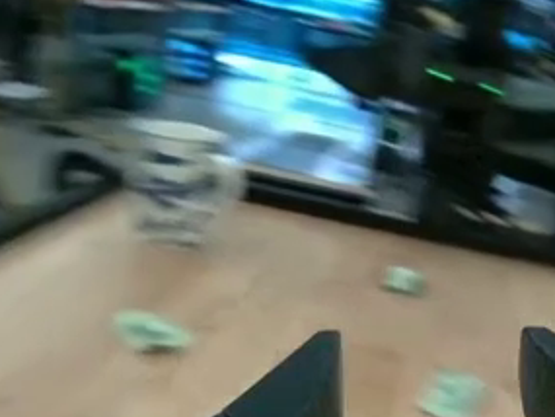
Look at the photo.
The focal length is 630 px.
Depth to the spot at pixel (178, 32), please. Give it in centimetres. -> Close to 447.7 cm.
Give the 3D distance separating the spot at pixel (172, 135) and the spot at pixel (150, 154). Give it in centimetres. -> About 2.6 cm apart.
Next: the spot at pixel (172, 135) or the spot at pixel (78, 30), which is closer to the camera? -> The spot at pixel (172, 135) sits closer.
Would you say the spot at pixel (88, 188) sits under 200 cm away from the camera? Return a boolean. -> True
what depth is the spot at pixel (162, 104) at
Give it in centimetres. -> The depth is 445.0 cm.
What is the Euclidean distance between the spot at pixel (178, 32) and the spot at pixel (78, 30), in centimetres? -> Approximately 62.4 cm.
